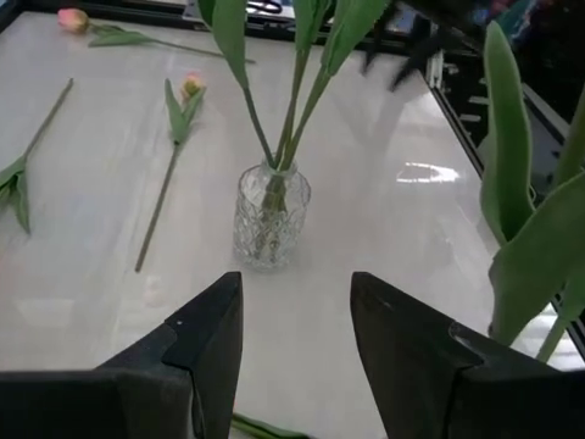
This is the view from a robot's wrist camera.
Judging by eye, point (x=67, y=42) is 59.9 centimeters from the camera.
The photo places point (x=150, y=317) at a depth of 32.2 centimeters.
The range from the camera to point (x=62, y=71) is 54.2 centimeters.
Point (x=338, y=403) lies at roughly 30.8 centimeters from the camera.
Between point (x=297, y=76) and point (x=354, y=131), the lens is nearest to point (x=297, y=76).
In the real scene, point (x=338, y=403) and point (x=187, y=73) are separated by 50.5 centimeters, point to point.
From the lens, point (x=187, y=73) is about 59.4 centimeters away.
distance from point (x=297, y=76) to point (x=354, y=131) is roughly 30.1 centimeters
